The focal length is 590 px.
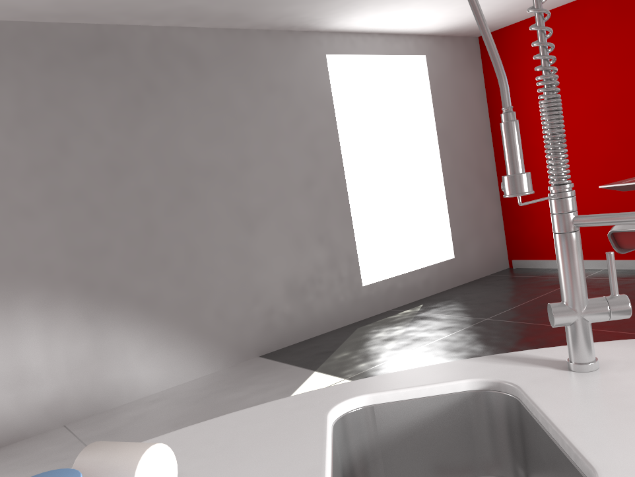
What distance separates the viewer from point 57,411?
3.78m

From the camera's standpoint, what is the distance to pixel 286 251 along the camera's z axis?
489 centimetres

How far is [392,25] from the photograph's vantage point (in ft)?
17.6

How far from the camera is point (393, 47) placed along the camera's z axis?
569 centimetres

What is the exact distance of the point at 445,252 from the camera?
20.4 ft

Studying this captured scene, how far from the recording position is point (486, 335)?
14.0 ft

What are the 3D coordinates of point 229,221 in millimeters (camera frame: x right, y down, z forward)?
(-688, -131, 4572)

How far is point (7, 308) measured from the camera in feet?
11.9

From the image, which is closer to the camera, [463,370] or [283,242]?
[463,370]

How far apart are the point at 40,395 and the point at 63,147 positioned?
1.61 meters

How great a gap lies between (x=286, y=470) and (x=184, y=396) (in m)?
3.40

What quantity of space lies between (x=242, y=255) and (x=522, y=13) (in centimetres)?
366

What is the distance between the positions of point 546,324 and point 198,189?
9.07ft

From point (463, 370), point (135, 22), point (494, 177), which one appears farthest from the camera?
point (494, 177)

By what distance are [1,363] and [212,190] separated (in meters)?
1.84

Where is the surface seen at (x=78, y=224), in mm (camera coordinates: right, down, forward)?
(-1595, -90, 3901)

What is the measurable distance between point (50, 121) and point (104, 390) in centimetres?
182

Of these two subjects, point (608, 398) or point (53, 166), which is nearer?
point (608, 398)

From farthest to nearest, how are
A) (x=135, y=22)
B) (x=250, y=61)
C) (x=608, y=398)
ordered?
(x=250, y=61) > (x=135, y=22) > (x=608, y=398)

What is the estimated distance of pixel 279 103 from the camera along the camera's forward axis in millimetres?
4885

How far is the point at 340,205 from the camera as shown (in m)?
5.25

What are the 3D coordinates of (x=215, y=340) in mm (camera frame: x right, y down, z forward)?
(-780, 781, 4471)

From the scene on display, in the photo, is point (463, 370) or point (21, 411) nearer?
point (463, 370)
